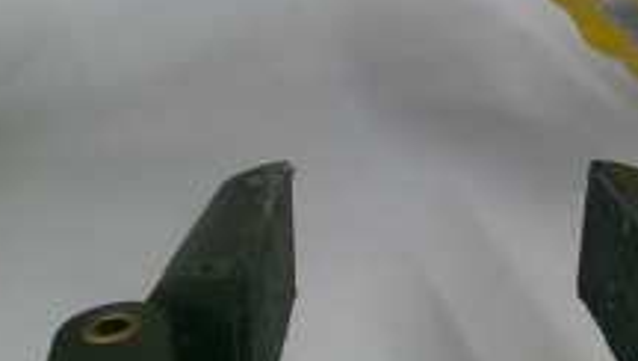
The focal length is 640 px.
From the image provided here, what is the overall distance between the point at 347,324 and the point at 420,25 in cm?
12.4

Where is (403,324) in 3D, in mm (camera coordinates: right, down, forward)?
(22, 37, 167)

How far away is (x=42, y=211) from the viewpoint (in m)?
0.224

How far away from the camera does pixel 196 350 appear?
7.5 centimetres

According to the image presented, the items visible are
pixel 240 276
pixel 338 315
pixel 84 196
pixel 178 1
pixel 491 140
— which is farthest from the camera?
pixel 178 1

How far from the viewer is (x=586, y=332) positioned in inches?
6.00

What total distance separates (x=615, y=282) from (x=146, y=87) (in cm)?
20.6

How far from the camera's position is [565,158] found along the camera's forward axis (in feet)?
0.616

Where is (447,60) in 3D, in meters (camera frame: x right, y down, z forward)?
(0.046, -0.043, 0.226)

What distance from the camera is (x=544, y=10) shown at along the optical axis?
0.232m

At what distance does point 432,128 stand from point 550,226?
5.3cm

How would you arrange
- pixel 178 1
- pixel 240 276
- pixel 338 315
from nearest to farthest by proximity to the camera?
pixel 240 276 → pixel 338 315 → pixel 178 1

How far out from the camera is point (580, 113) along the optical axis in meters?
0.197

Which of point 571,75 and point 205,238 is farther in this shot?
point 571,75

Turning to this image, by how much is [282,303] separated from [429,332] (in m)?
0.081

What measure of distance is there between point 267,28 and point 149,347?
0.210m

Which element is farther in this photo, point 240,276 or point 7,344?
point 7,344

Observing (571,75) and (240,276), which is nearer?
(240,276)

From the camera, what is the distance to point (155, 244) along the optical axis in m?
0.204

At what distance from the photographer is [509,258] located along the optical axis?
0.171m

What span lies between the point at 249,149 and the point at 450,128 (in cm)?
6.8

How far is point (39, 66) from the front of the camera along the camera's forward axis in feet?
0.915

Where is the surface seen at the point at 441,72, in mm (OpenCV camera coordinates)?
(44, -38, 223)
